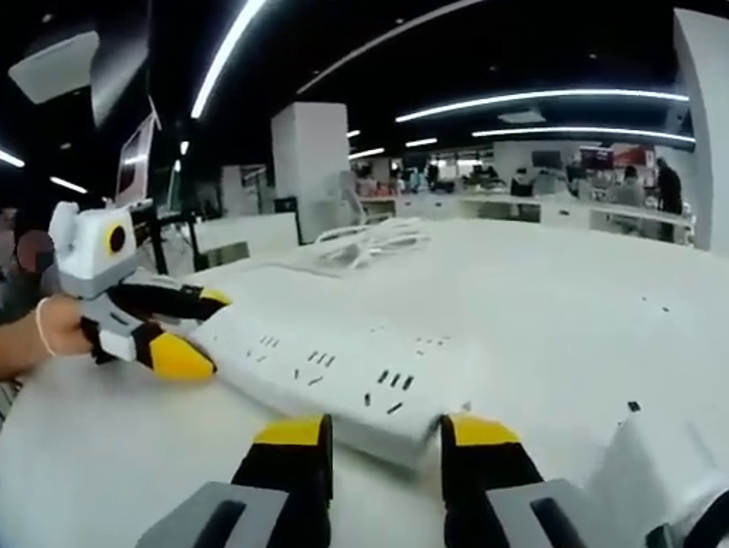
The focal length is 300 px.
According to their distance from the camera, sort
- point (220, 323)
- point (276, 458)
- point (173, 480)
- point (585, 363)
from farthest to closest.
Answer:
1. point (220, 323)
2. point (585, 363)
3. point (173, 480)
4. point (276, 458)

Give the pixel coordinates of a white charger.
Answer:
[658,480]

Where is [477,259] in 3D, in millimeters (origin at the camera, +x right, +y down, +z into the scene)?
(173, -23, 437)

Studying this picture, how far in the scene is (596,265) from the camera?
0.350 meters

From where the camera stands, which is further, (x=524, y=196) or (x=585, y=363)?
(x=524, y=196)

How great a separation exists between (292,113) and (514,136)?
3.689 m

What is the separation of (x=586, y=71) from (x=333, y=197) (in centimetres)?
418.2

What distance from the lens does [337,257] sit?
0.478m

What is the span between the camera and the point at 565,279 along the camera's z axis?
0.308 metres

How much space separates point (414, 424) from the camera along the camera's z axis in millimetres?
108

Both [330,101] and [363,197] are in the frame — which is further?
[330,101]

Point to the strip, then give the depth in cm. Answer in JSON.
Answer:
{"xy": [347, 360], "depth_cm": 15.4}

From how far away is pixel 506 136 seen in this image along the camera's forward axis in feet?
14.173

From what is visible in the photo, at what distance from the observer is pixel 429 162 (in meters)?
4.908

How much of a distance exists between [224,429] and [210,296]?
0.148 meters

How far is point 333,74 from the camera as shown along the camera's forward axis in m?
3.796

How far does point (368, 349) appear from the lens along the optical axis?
6.25 inches

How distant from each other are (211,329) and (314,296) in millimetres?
150

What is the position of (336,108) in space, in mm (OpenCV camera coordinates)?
(-516, -2784, 4475)
